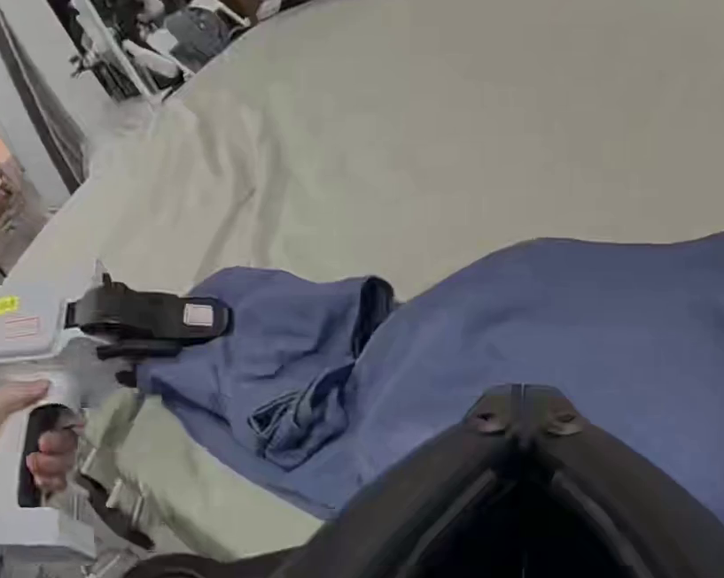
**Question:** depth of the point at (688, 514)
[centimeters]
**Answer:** 6.1

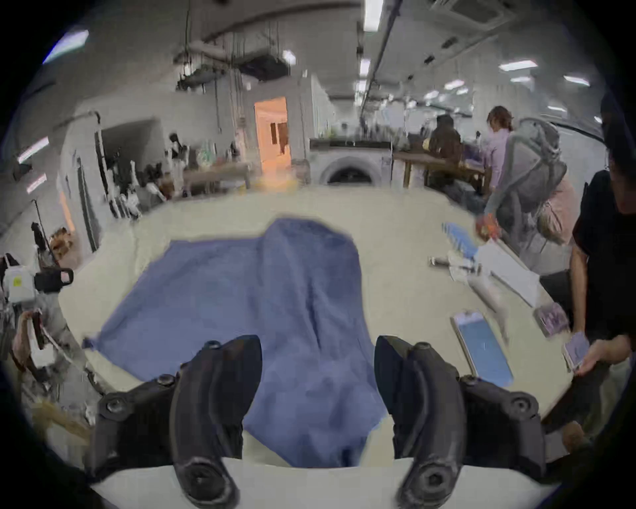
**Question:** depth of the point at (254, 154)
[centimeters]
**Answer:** 555.5

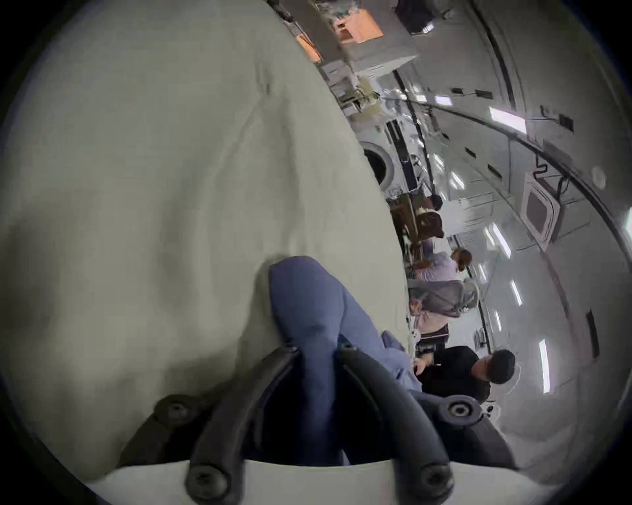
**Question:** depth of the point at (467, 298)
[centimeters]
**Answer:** 111.4

